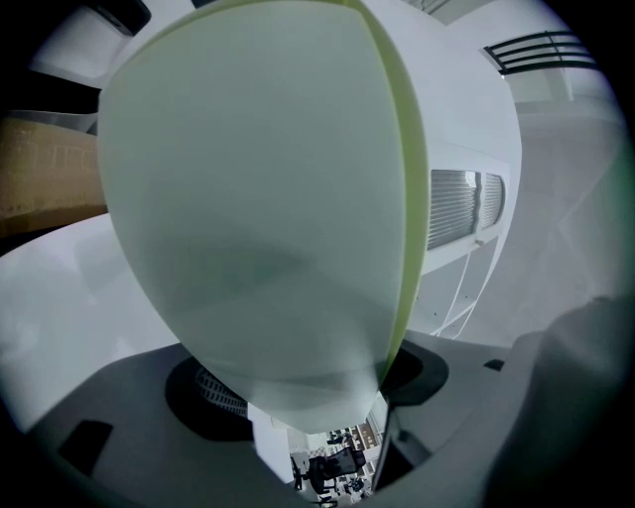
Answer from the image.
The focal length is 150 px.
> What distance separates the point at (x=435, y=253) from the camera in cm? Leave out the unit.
28.9
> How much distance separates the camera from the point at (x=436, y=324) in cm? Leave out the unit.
50.7
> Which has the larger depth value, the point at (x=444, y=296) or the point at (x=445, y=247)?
point at (x=444, y=296)
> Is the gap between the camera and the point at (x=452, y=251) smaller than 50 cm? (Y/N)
Y
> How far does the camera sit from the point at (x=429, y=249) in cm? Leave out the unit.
28.2
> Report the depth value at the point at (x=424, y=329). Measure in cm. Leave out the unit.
51.0
